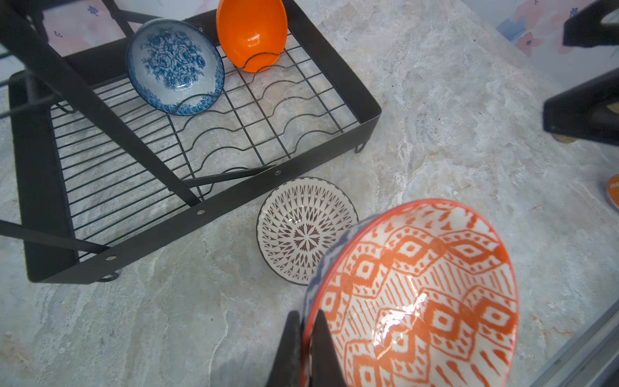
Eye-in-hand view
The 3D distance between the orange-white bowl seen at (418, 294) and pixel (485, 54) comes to 21 inches.
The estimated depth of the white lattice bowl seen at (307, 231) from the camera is 11 inches.
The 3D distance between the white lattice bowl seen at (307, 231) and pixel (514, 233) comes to 12 inches.
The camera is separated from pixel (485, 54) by 17 inches.
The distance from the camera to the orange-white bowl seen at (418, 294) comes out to 5 inches.
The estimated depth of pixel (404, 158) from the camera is 13 inches.
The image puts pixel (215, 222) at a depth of 12 inches.
